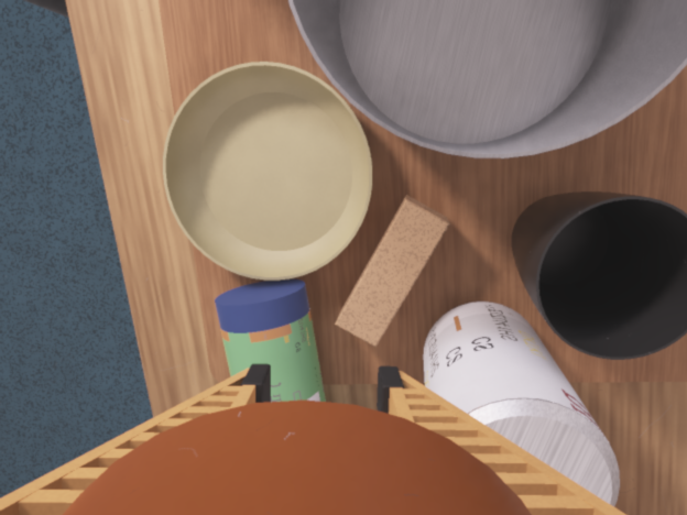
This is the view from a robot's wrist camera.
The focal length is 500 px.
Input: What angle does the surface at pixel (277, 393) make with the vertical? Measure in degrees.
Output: 73
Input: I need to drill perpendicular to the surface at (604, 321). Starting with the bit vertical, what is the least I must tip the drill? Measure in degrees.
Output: 86
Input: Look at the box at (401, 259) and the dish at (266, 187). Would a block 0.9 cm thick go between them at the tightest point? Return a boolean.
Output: true
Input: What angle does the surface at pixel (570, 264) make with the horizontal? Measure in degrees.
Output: 0
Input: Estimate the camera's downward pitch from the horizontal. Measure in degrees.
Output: 76
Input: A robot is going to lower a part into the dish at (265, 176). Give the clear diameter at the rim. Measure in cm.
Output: 11.1
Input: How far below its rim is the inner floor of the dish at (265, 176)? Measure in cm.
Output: 1.9
